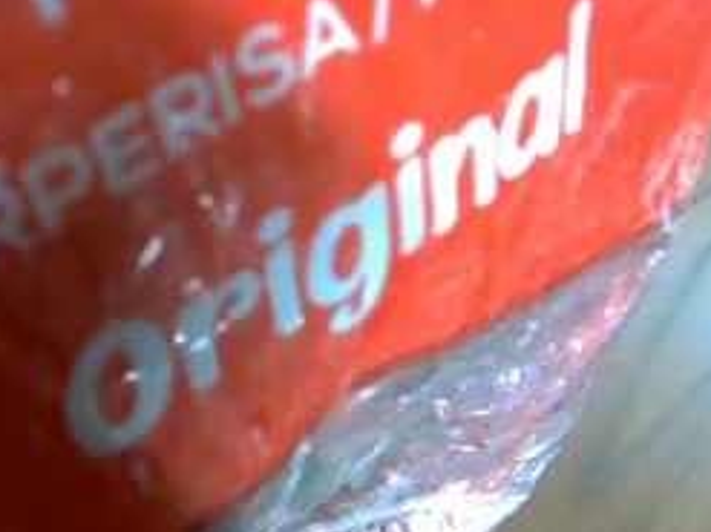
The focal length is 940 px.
Looking at this photo, would you say the point at [698, 404] is nearer to the camera than the point at [545, 487]? Write 1 for yes and 0 for no.

0

Looking at this photo, would you say the point at [672, 337] is nearer to the camera than the point at [698, 432]? Write 1 for yes and 0 for no.

1

What distance separates the point at [695, 447] from the camera? Use m. No need to be exact.

0.30 m

The point at [698, 404] to the point at [672, 337], how far? Use m. No need to be exact.

0.05 m

Find the real distance, not the image one, between the point at [545, 487] and the point at [698, 432]. Use m. No need to be exact.

0.11 m

